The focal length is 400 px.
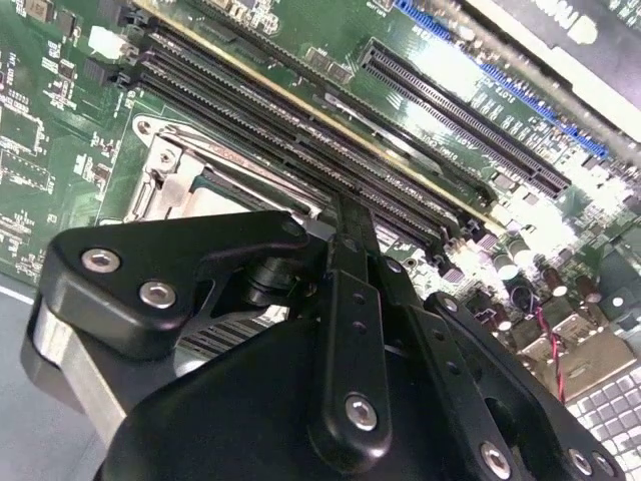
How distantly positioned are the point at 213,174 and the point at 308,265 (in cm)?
7.1

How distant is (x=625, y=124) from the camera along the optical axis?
0.245 feet

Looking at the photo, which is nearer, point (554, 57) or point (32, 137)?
point (554, 57)

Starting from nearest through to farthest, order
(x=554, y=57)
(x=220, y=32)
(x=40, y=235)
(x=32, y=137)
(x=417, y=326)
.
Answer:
(x=554, y=57), (x=417, y=326), (x=220, y=32), (x=32, y=137), (x=40, y=235)

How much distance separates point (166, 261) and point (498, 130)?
120 millimetres

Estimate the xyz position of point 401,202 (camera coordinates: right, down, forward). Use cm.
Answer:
(3.4, -1.5, 16.4)

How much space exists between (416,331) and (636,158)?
5.8 cm

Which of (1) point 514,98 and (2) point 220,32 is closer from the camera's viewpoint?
(2) point 220,32

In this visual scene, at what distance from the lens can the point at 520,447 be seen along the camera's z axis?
3.44 inches

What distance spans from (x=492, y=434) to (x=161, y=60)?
0.484 feet

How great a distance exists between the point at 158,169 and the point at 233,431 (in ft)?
0.429

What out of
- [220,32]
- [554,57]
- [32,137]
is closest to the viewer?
[554,57]

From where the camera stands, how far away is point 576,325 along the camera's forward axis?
6.98 inches

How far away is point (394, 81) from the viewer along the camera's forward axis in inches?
5.12

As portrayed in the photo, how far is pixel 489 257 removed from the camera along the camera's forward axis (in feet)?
0.590

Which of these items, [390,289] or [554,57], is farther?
[390,289]

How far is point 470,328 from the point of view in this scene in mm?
111

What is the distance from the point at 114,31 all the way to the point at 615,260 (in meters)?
0.216

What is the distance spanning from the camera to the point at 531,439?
0.280 ft

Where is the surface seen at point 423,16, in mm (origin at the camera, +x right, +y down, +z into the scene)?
(34, -71, 126)

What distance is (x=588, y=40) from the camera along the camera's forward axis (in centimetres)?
6.8

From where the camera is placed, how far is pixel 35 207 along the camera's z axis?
0.183 meters

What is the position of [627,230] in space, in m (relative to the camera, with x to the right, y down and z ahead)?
(0.131, -0.003, 0.166)
